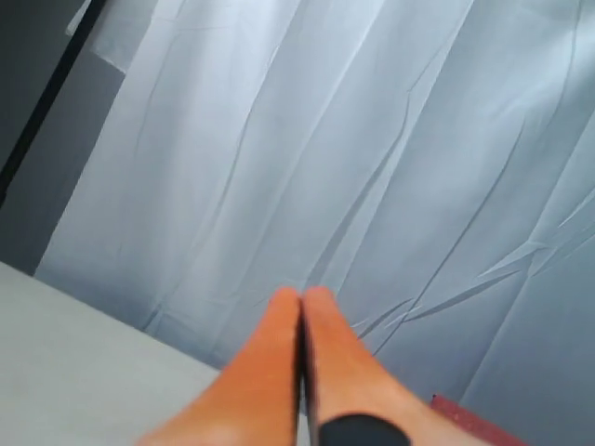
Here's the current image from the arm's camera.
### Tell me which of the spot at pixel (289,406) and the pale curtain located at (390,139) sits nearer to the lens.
The nearer one is the spot at pixel (289,406).

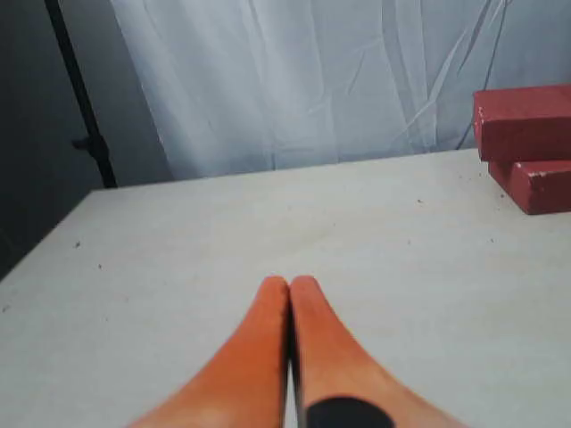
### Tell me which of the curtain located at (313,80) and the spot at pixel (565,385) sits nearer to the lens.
The nearer one is the spot at pixel (565,385).

